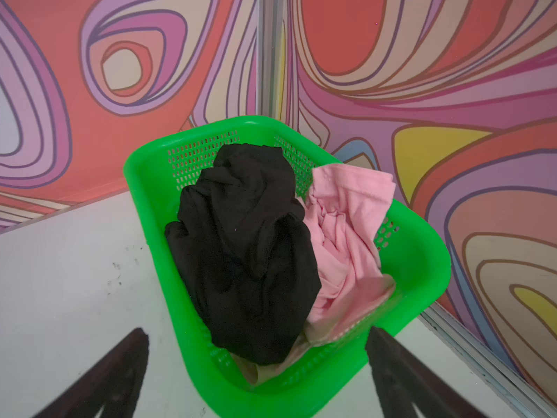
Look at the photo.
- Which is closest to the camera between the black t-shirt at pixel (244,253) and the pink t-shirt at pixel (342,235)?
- The black t-shirt.
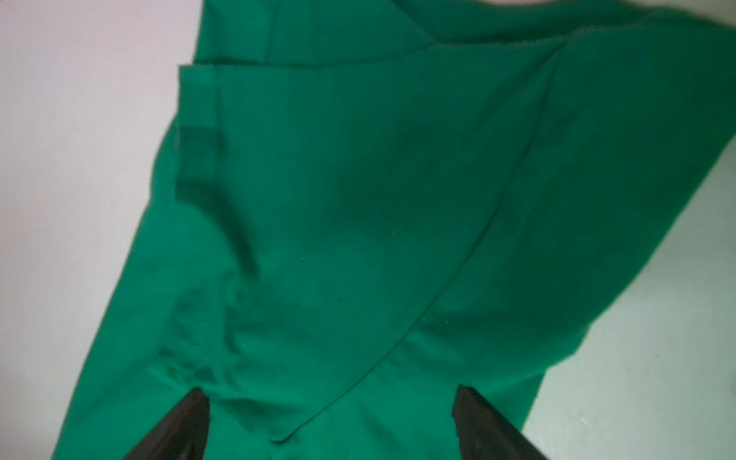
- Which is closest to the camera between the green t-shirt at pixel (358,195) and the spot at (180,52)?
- The green t-shirt at pixel (358,195).
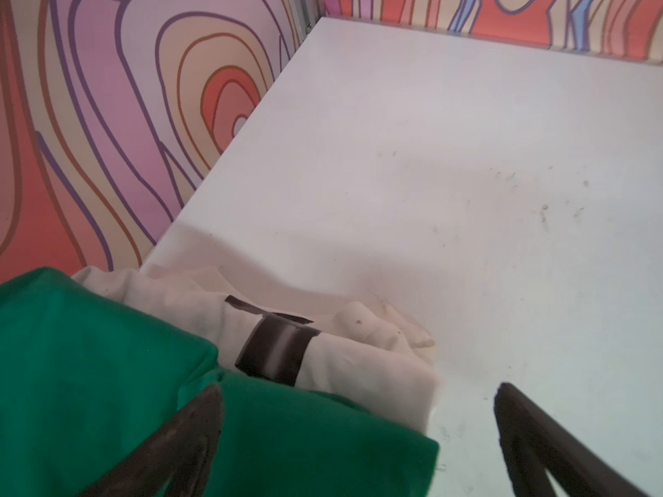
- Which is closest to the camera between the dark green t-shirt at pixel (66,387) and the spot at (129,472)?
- The spot at (129,472).
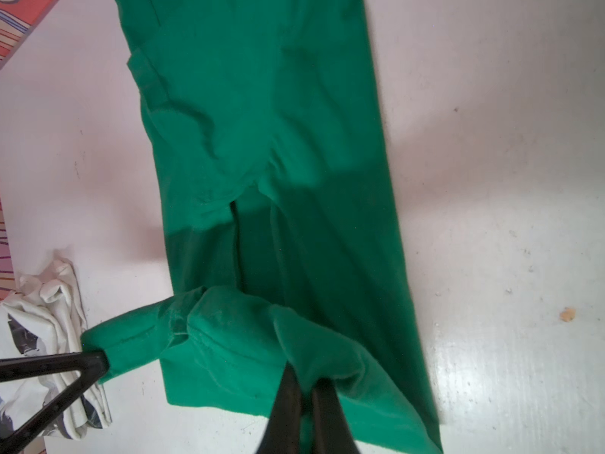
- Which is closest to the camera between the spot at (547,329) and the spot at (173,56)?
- The spot at (547,329).
